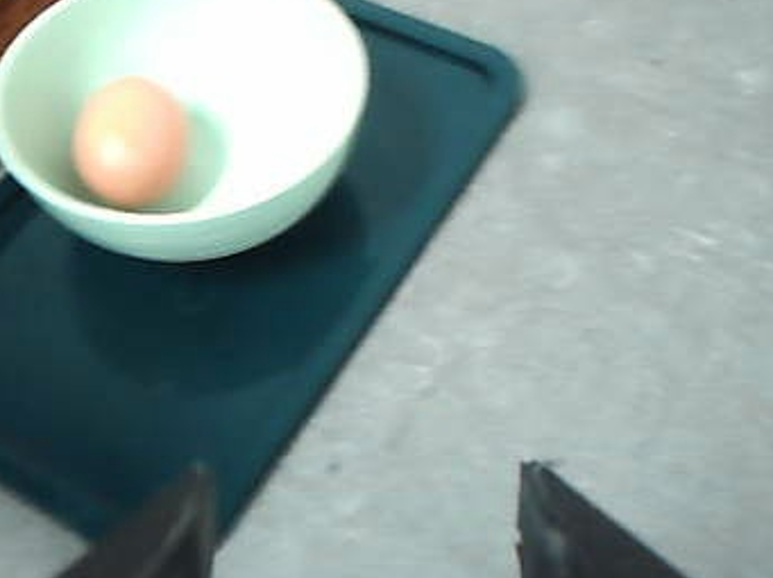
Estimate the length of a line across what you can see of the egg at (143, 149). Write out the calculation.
Actual span ≈ 4.5 cm
Edge pixels: (77, 117), (183, 169)
Span in the image = √((183 - 77)² + (169 - 117)²) = 118 px
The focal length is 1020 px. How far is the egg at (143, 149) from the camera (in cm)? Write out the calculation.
Depth = focal length × actual span / span in the image = 1020 × 4.5 / 118 = 38.9 cm
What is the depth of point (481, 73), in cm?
44.7
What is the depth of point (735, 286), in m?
0.38
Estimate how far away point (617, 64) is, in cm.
45.6
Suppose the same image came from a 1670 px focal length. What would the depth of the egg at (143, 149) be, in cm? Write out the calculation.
Depth = focal length × actual span / span in the image = 1670 × 4.5 / 118 = 63.7 cm
